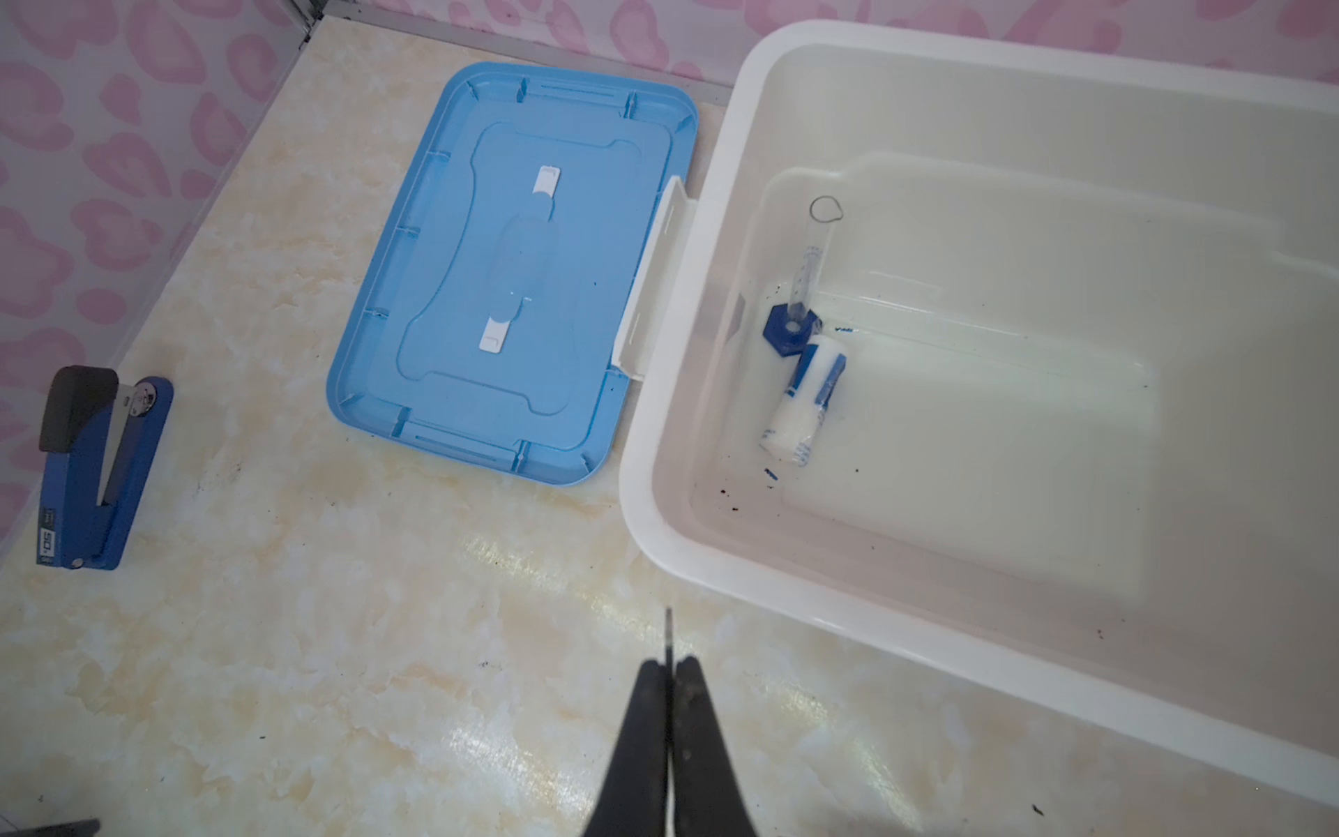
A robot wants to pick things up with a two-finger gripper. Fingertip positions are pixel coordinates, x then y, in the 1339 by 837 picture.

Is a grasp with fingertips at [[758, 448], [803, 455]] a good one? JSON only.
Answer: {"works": false, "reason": "off_balance"}

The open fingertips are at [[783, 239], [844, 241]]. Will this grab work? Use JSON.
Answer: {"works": true}

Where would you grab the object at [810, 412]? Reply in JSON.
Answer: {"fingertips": [[783, 250], [842, 254]]}

